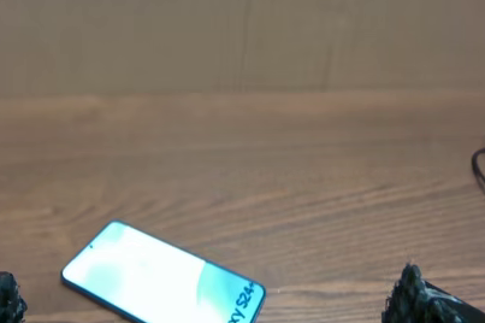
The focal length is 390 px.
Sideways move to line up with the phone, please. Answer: Left 1.8 cm.
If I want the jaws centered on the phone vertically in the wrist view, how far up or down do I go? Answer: Down 16.2 cm.
